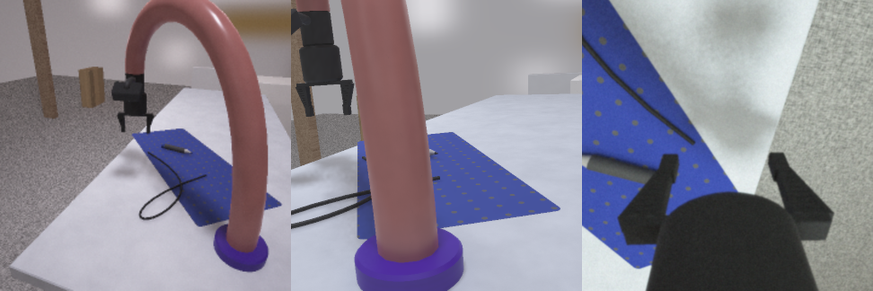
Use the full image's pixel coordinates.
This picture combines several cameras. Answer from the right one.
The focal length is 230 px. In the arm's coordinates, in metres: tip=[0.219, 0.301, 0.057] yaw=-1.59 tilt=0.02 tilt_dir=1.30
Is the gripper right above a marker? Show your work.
Marker: pixel (613, 167)
Where the gripper would land: (722, 105)
Gap right in the picture ≈ -0.122 m
Gap up in the picture ≈ -0.070 m
Picture right, in the arm's axes = (cos(yaw), sin(yaw)) = (cos(-1.59), sin(-1.59)) = (-0.019, -1.000)
Picture up, in the arm's axes = (-sin(yaw), cos(yaw)) = (1.000, -0.019)
Move = gap right × picture right + gap up × picture up = -0.122 × (-0.019, -1.000) + (-0.070) × (1.000, -0.019) = (-0.068, 0.123) m
Target = tip + move = (0.219, 0.301) + (-0.068, 0.123) = (0.151, 0.424) m
Length of the move = √((-0.068)² + 0.123²) = 0.141 m
Lined up (within 0.02 m)? 0.141 ≥ 0.02, so no
